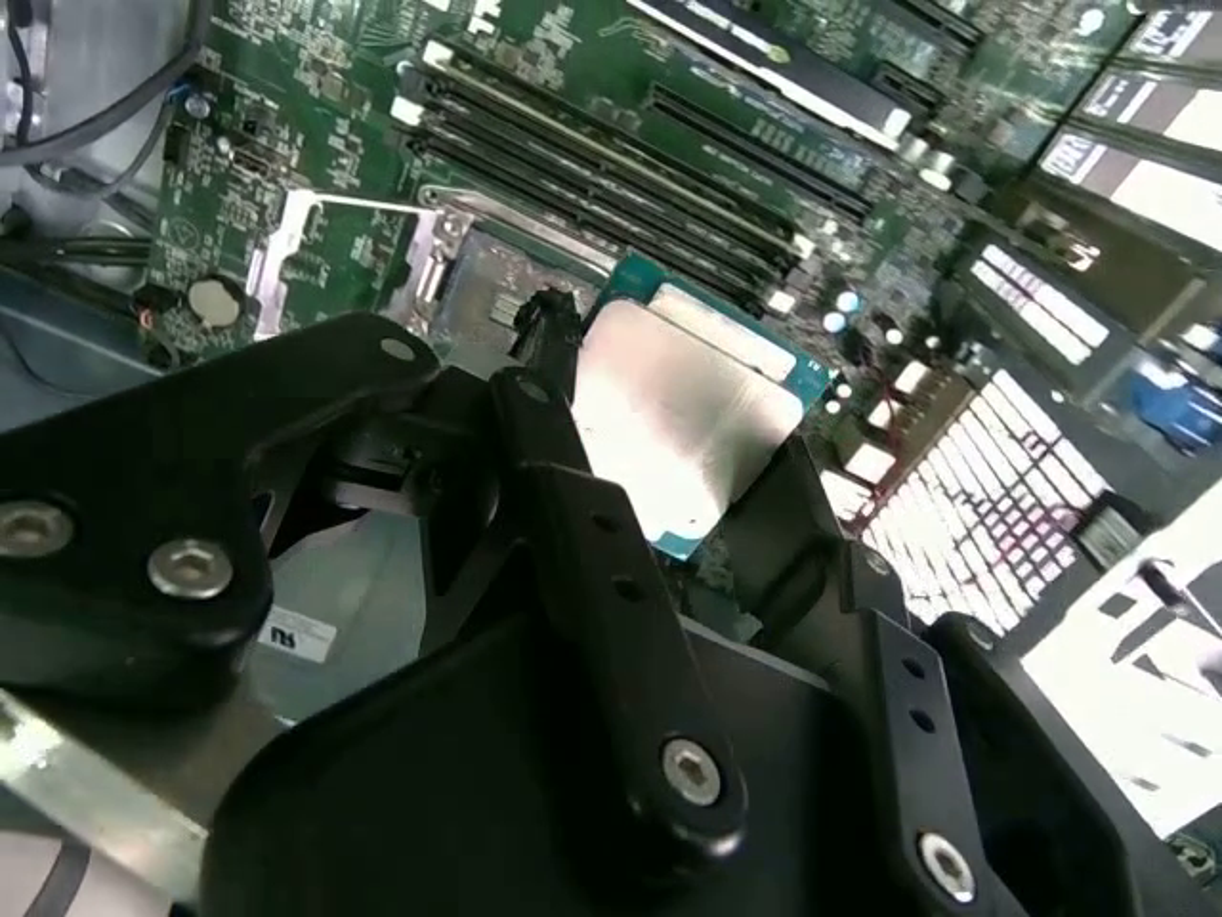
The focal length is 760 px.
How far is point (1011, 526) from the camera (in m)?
0.231
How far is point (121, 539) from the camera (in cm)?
6.2
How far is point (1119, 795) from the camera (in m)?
0.092
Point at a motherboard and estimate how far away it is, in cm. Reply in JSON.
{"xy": [379, 153], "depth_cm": 27.9}
